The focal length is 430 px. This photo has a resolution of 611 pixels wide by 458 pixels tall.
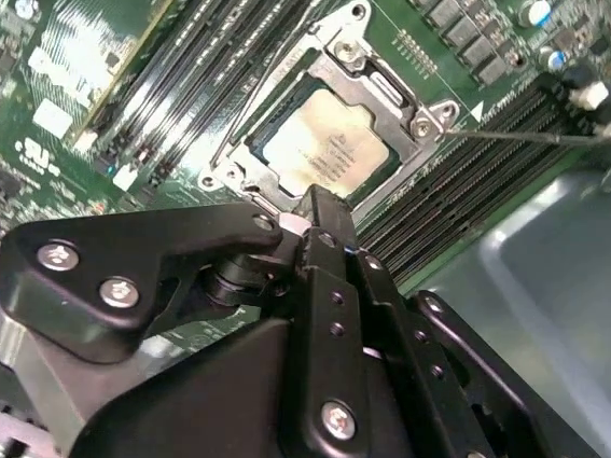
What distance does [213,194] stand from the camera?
0.655ft

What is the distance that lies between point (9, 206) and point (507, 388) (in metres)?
0.218

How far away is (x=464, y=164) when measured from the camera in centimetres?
19.7

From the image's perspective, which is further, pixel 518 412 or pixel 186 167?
pixel 186 167

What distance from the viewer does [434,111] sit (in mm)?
184

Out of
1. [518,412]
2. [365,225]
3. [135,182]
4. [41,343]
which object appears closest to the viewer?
[41,343]

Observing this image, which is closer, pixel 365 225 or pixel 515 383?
pixel 515 383

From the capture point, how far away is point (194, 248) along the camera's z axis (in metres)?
0.090

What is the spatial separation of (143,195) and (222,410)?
0.135m

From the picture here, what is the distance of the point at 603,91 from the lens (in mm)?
166

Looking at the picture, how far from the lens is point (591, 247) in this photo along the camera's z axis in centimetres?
17.5

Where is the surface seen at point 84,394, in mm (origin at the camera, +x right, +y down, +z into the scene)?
(-33, 24, 61)

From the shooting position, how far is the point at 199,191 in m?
0.199

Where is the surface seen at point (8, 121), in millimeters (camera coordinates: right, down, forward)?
(-128, -46, 178)

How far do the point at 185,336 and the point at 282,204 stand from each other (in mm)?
105

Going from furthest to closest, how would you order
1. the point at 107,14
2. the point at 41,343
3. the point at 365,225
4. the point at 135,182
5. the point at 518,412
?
the point at 365,225 → the point at 135,182 → the point at 107,14 → the point at 518,412 → the point at 41,343

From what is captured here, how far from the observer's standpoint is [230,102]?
0.582 feet

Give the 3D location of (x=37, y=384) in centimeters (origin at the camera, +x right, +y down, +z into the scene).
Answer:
(-4.2, 2.4, 6.4)

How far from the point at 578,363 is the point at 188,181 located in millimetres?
171

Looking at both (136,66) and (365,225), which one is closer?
(136,66)

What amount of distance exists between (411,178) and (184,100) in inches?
4.15

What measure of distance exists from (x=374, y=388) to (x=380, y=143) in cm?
12.3

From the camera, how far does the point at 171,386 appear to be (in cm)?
6.2
